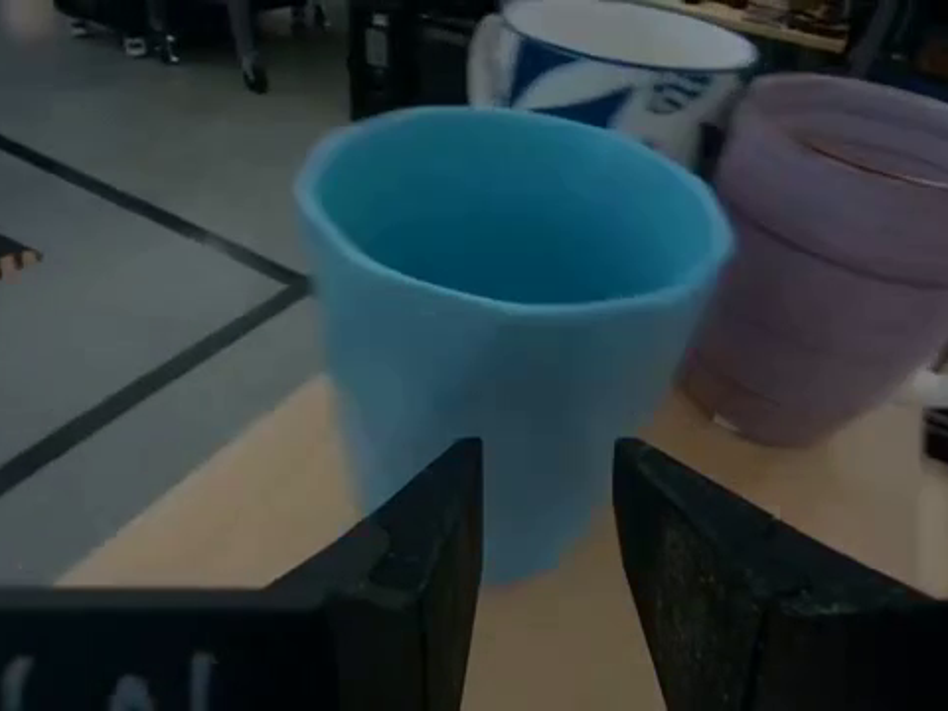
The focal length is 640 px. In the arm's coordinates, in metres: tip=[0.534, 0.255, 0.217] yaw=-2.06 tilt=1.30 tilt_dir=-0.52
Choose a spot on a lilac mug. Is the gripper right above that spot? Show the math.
Lilac mug: at (887, 194)
Where the gripper would land: (512, 677)
Error right in the image ≈ 0.081 m
Error up in the image ≈ 0.070 m
Image right, in the arm's axes = (cos(yaw), sin(yaw)) = (cos(-2.06), sin(-2.06)) = (-0.470, -0.883)
Image up, in the arm's axes = (-sin(yaw), cos(yaw)) = (0.883, -0.470)
Move = error right × image right + error up × image up = 0.081 × (-0.470, -0.883) + 0.070 × (0.883, -0.470) = (0.024, -0.104) m
Target = tip + move = (0.534, 0.255) + (0.024, -0.104) = (0.558, 0.151) m
Distance to move = √(0.024² + (-0.104)²) = 0.107 m
Lined up (within 0.02 m)? 0.107 ≥ 0.02, so no
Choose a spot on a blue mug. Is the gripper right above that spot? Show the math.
Blue mug: at (520, 243)
Where the gripper would land: (512, 677)
Error right in the image ≈ -0.005 m
Error up in the image ≈ 0.082 m
Image right, in the arm's axes = (cos(yaw), sin(yaw)) = (cos(-2.06), sin(-2.06)) = (-0.470, -0.883)
Image up, in the arm's axes = (-sin(yaw), cos(yaw)) = (0.883, -0.470)
Move = error right × image right + error up × image up = -0.005 × (-0.470, -0.883) + 0.082 × (0.883, -0.470) = (0.075, -0.034) m
Target = tip + move = (0.534, 0.255) + (0.075, -0.034) = (0.609, 0.221) m
Distance to move = √(0.075² + (-0.034)²) = 0.082 m
Lined up (within 0.02 m)? 0.082 ≥ 0.02, so no
